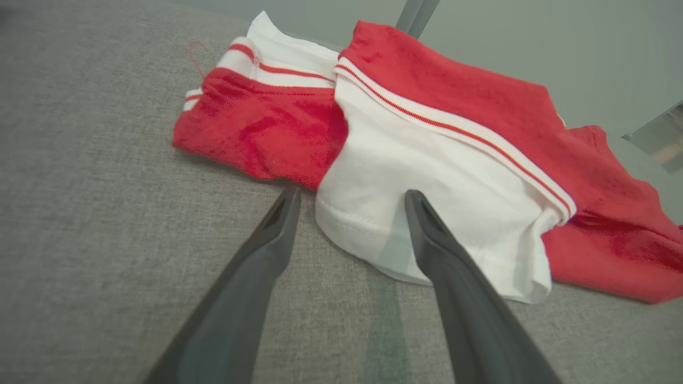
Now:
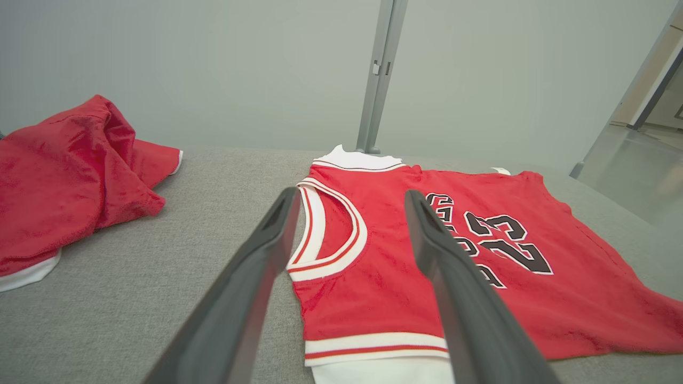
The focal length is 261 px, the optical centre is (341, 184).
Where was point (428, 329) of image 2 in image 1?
out of view
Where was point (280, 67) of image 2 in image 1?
out of view
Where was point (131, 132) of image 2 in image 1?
out of view
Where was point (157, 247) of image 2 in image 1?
out of view
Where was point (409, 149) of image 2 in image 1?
hidden
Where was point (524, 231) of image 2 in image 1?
out of view
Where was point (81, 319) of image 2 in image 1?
out of view
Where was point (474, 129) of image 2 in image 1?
[546, 60]
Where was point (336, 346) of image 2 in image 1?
out of view
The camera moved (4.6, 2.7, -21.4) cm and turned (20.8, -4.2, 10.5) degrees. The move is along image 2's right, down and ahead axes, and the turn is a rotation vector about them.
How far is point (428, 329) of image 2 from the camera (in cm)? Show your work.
Same point in image 1: out of view, so can't triangulate
Depth by eye ~ 20.3 cm
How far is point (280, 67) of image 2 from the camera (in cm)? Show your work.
Same point in image 1: out of view, so can't triangulate
Depth by eye ~ 63.7 cm
